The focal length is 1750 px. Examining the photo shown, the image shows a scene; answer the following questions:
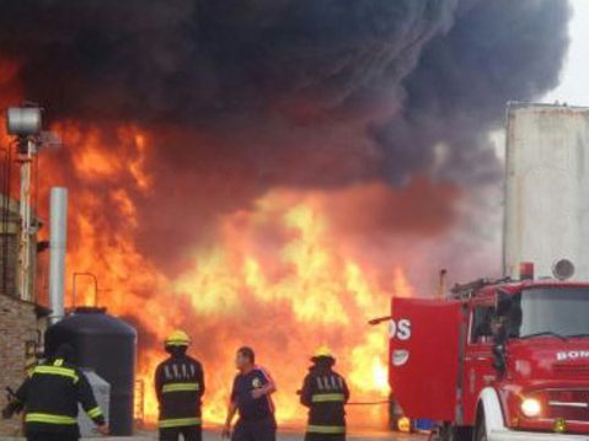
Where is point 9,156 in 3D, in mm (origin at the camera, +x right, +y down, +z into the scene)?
(-6387, -1432, 39281)

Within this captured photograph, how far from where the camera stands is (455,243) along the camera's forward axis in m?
52.0

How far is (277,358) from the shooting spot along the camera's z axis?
48437 millimetres

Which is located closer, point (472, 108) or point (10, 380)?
point (10, 380)

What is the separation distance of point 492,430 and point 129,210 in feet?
102

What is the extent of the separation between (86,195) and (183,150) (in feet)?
11.3

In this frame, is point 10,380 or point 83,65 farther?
point 83,65

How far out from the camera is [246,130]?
49586 mm

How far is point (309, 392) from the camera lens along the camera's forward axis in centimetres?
1933

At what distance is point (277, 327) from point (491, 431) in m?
30.8

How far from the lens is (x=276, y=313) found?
48.9m

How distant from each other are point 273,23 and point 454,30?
7240 mm

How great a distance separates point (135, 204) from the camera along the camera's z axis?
1894 inches

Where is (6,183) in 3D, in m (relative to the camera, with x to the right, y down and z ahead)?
(-6.42, -0.82, 39.13)

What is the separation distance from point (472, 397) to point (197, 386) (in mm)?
3610

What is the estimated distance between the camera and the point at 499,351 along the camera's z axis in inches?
727

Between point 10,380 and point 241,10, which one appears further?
point 241,10

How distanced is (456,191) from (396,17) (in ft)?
20.7

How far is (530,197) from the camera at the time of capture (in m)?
30.8

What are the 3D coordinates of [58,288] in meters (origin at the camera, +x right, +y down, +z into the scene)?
(-5.07, 1.45, 37.68)

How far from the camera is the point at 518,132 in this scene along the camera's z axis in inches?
1232
